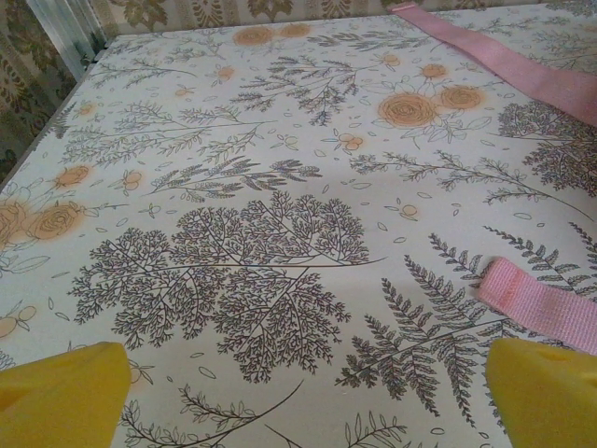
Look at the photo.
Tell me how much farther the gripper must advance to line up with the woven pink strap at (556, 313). 2.2in.
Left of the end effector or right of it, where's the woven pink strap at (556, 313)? Right.
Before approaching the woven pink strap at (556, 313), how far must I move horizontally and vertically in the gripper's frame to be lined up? 4.3in to the right, 1.2in down.
